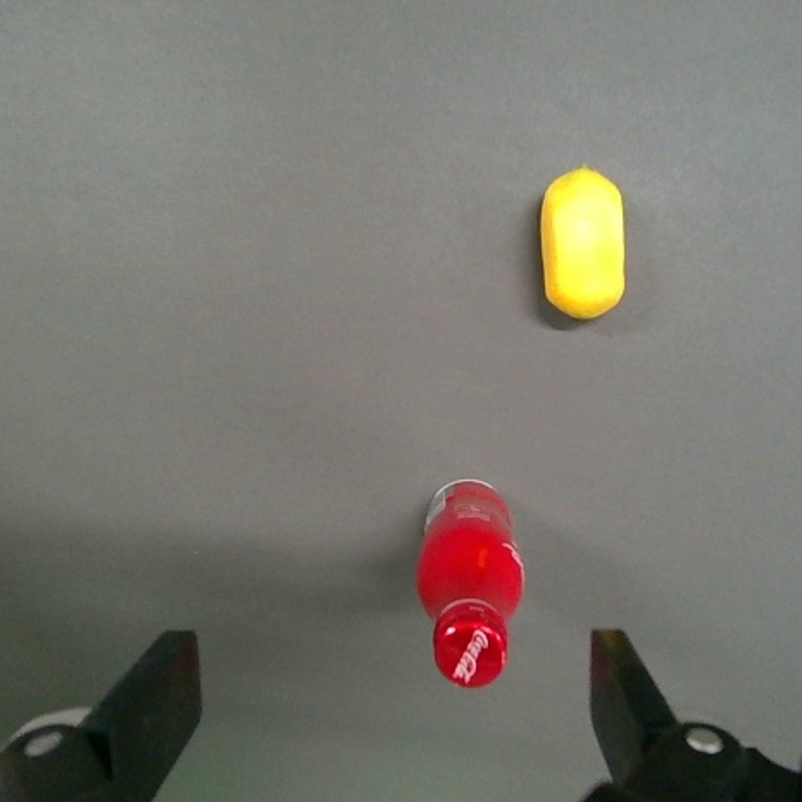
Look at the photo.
**Suppose a hand presses on the camera-view right side of the lemon and shoves it sideways; will the lemon go away from the gripper or toward the gripper?**
Toward the gripper

**Left or right: which direction should I push the lemon to widen its gap from the photo's centre line?**
Right

**Working up from the photo's lower edge, would the lemon be met sooner than the bottle at pixel <468, 568>?**
No

